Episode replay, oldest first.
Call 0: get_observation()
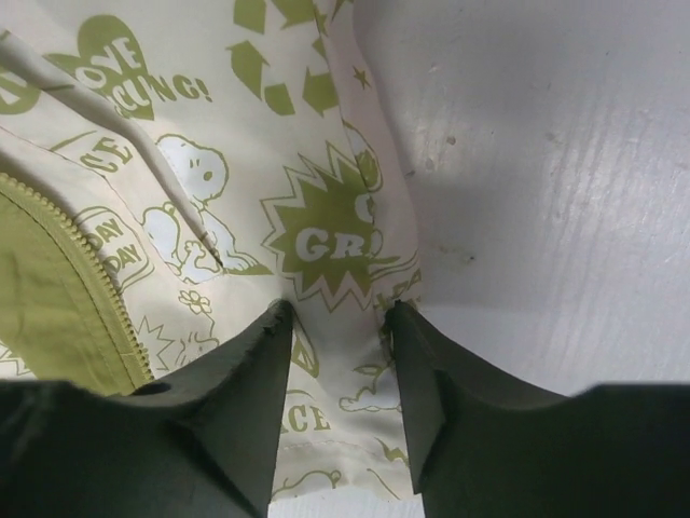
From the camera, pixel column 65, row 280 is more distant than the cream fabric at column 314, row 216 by 4.8 centimetres.
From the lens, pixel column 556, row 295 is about 13.7 centimetres away.
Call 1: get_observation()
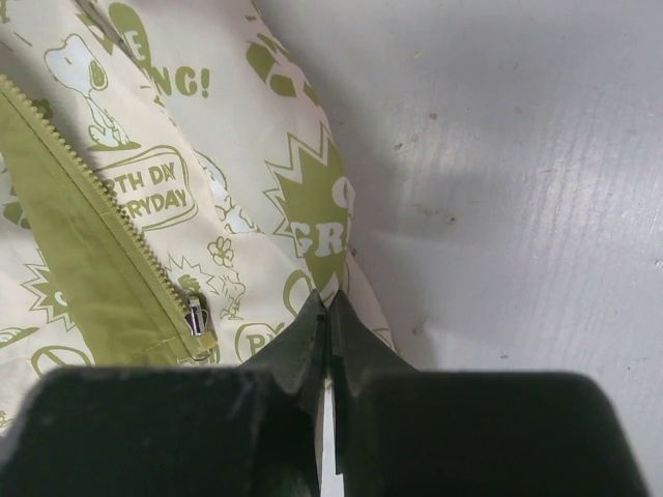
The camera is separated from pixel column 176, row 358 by 20.0 centimetres.
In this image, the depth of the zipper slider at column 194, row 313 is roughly 19.3 centimetres.
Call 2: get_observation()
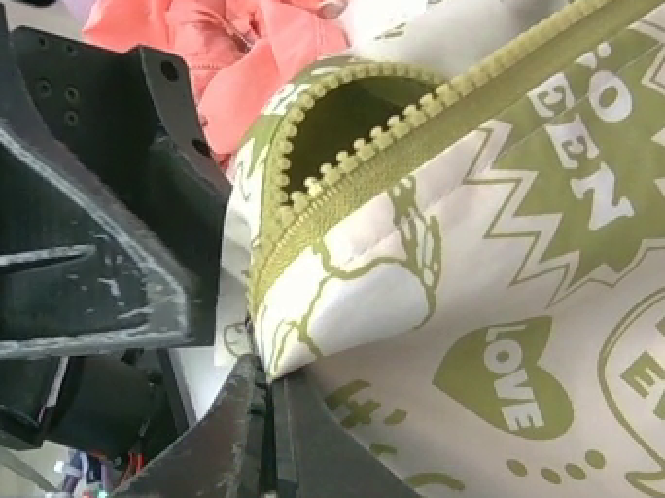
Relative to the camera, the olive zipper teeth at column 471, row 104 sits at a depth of 13.7 centimetres.
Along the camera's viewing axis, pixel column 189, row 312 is 15.7 centimetres out.
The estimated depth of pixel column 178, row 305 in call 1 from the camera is 19.6 centimetres.
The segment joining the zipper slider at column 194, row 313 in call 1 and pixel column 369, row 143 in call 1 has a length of 11.4 centimetres.
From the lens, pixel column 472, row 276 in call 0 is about 14.4 centimetres away.
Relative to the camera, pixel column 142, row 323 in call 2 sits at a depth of 16.3 centimetres.
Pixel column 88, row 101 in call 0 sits 12.4 centimetres from the camera.
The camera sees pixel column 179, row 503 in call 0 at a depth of 5.4 centimetres.
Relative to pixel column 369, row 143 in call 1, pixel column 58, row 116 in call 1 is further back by 2.9 centimetres.
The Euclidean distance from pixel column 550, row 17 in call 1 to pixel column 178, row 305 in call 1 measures 19.1 centimetres.
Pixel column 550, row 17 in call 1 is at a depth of 13.0 centimetres.
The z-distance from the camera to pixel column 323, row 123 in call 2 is 15.2 centimetres.
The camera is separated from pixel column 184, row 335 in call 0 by 17.2 centimetres.
